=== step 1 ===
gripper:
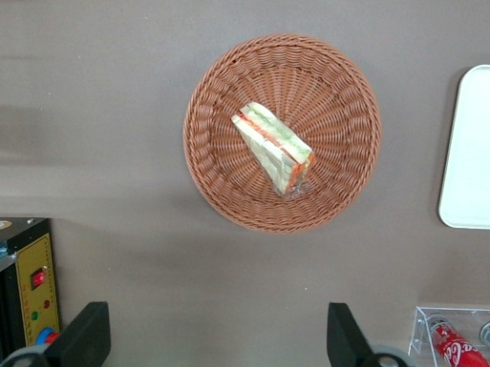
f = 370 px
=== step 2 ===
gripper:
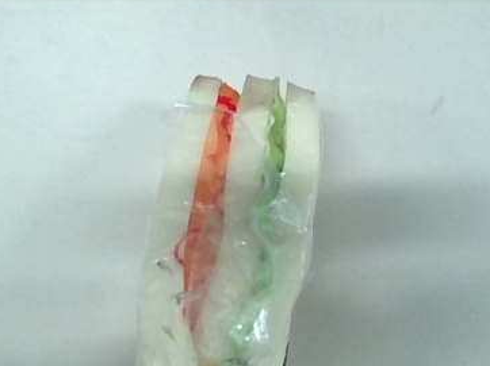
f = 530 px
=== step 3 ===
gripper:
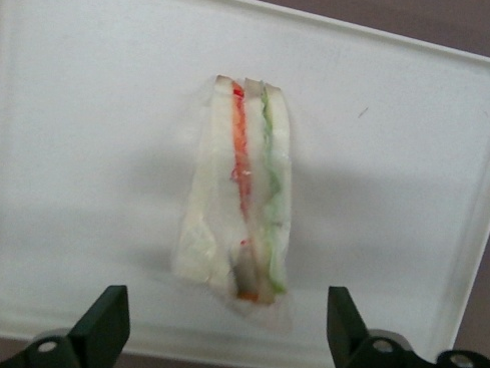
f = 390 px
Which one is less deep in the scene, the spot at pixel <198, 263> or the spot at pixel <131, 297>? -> the spot at pixel <198, 263>
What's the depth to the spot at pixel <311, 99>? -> 27.4 cm
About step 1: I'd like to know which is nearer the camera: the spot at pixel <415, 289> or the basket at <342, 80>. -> the basket at <342, 80>
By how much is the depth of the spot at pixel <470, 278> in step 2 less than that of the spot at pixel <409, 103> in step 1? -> 33.6 cm
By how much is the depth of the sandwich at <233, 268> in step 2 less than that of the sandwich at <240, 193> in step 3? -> 9.2 cm
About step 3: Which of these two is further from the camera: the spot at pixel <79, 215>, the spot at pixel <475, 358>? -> the spot at pixel <79, 215>
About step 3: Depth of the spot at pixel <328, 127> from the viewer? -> 27.9 cm
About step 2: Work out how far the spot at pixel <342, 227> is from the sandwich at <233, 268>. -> 13.1 cm
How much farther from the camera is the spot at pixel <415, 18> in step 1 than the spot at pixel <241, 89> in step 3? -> 31.3 cm
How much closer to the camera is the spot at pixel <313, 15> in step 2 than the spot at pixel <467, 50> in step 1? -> 33.5 cm
